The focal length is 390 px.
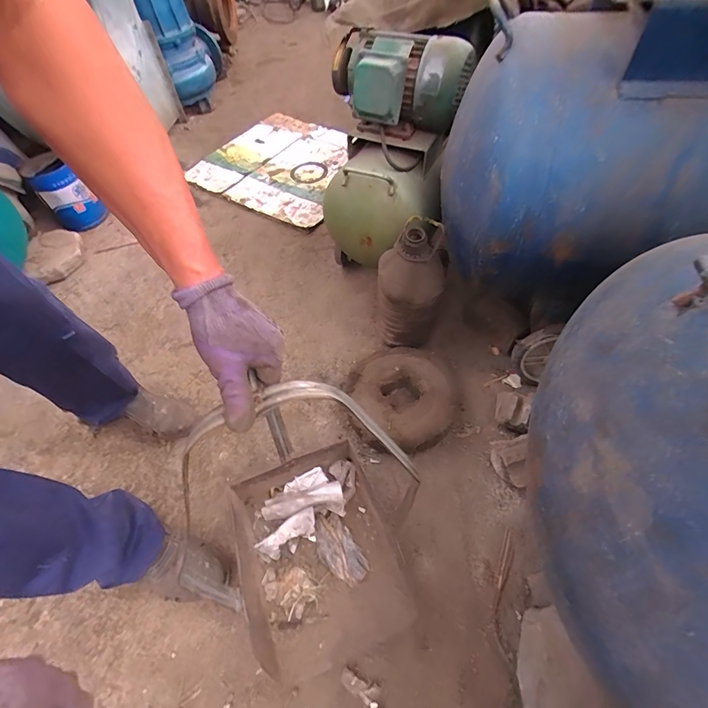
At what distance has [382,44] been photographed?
76.6 cm

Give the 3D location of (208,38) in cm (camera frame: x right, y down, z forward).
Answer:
(-78.4, -169.8, 207.9)

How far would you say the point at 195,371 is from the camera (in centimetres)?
101.1

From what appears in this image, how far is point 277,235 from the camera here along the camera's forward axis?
1.37m

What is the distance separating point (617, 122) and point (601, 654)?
62.7 cm

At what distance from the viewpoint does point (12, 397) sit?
1.00m

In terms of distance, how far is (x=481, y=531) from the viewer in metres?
0.75

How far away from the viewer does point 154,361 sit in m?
1.05

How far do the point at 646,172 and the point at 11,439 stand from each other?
1381 mm

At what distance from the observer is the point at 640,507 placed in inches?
11.60

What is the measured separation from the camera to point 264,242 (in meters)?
1.35

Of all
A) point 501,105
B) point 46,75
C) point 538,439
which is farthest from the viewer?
point 501,105

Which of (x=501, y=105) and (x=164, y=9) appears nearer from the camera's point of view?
(x=501, y=105)

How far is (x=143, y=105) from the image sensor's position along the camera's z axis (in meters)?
0.32

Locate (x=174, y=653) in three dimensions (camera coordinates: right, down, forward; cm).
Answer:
(-30.5, 50.9, 65.8)

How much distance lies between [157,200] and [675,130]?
2.077ft

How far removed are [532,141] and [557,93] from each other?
0.231 ft

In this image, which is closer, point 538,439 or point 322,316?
point 538,439

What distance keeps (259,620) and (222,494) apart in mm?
270

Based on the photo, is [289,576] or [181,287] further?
[289,576]

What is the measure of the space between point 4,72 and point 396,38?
71.7 centimetres

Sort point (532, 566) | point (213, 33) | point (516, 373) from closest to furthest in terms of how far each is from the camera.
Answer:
point (532, 566)
point (516, 373)
point (213, 33)

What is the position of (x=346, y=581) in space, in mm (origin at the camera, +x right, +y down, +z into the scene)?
(-13, 389, 660)
